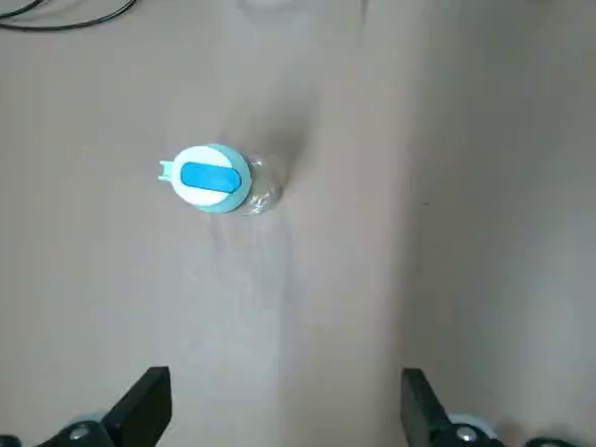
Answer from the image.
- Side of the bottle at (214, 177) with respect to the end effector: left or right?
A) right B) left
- B)
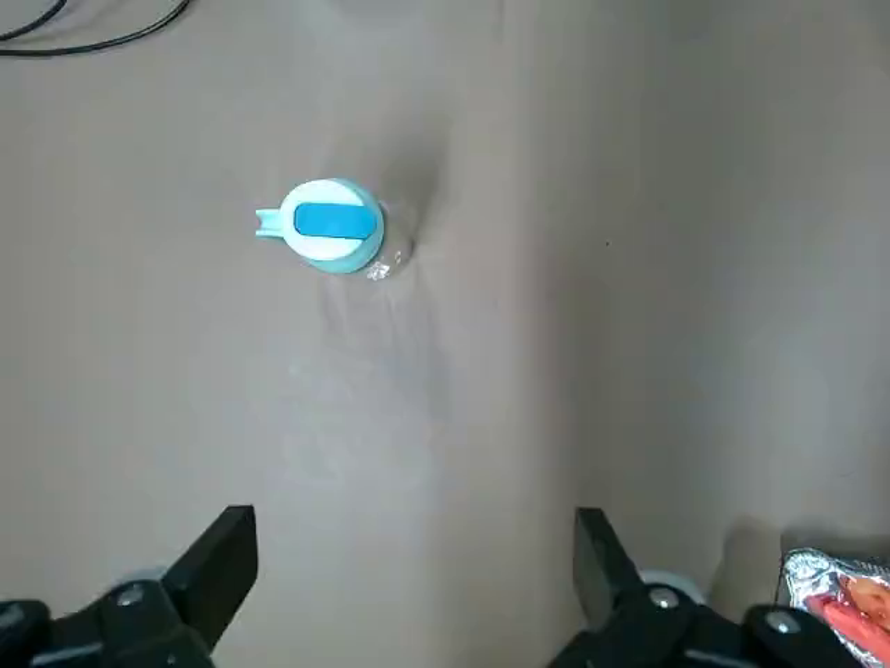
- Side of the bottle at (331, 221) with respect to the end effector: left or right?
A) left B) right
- A)
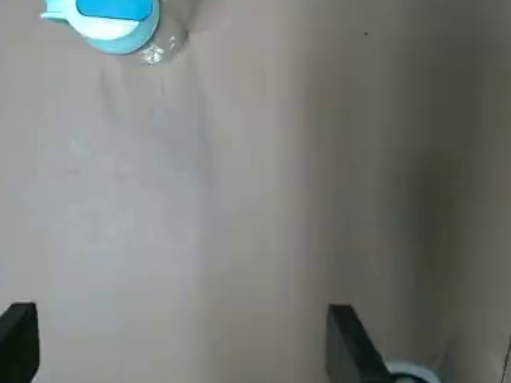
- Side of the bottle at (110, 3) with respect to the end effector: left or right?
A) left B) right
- A)
